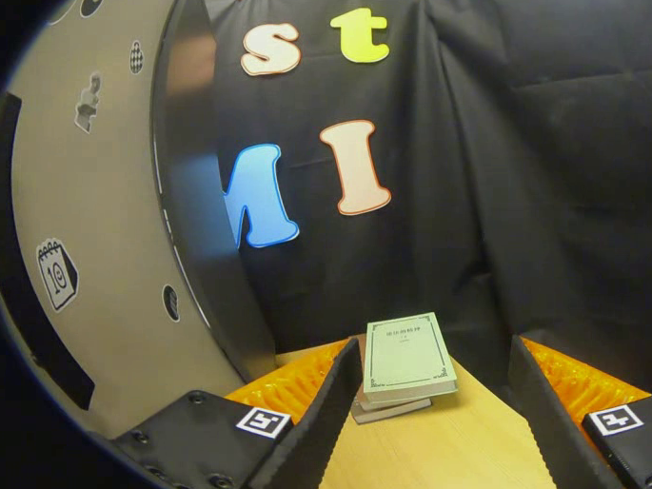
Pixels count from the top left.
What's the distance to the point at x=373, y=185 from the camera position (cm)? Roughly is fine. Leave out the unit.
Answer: 84
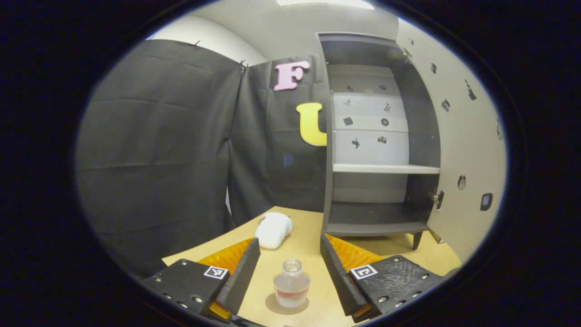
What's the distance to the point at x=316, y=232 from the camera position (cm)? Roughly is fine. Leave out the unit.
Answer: 60
